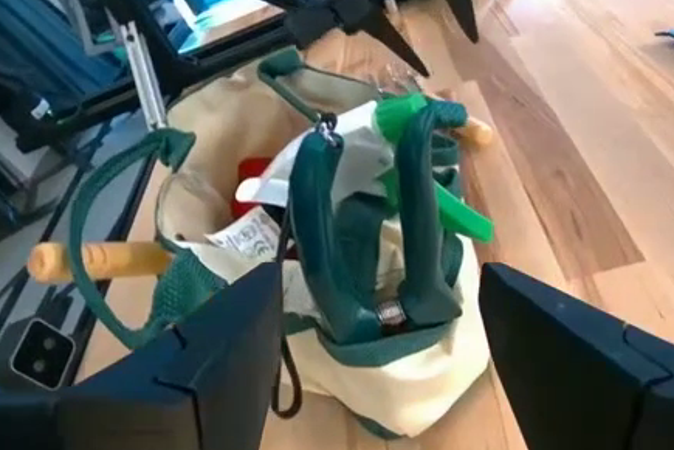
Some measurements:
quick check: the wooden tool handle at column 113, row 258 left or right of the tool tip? Left.
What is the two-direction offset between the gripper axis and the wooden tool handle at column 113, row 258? 115 mm to the left / 51 mm down.
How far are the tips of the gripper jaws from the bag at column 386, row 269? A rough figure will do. Around 87 mm.
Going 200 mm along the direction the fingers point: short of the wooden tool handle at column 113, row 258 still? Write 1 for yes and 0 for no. 0
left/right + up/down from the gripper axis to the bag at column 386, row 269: 7 mm to the right / 40 mm down.
